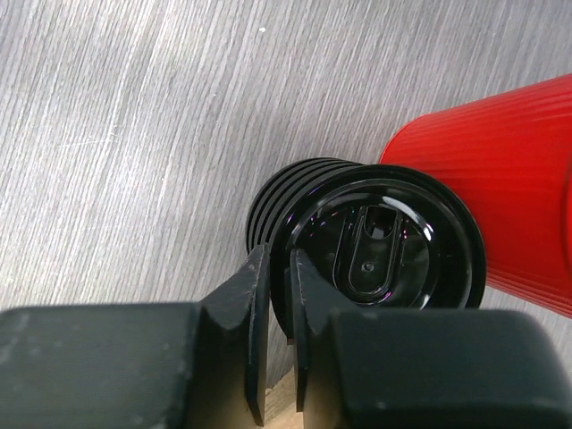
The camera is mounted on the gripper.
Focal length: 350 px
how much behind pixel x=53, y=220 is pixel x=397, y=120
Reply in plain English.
Roughly 0.039 m.
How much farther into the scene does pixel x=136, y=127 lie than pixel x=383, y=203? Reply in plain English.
by 0.052 m
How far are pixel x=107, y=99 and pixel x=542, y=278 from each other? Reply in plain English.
0.222 m or so.
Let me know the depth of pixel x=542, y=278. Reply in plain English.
It's roughly 0.123 m from the lens.
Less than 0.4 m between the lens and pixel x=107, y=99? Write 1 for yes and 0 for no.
1
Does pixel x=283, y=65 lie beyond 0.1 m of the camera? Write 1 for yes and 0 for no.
1
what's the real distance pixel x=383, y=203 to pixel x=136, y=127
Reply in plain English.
~0.144 m
